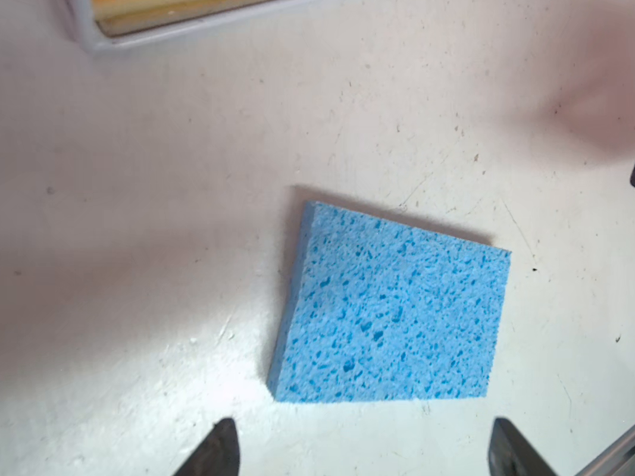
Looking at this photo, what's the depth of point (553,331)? About 25.1 cm
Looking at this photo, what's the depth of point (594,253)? About 26.4 cm
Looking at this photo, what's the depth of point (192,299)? About 15.8 cm
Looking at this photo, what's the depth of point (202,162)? About 15.4 cm
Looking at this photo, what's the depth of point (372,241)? About 17.1 cm
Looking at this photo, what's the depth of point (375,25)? About 17.7 cm
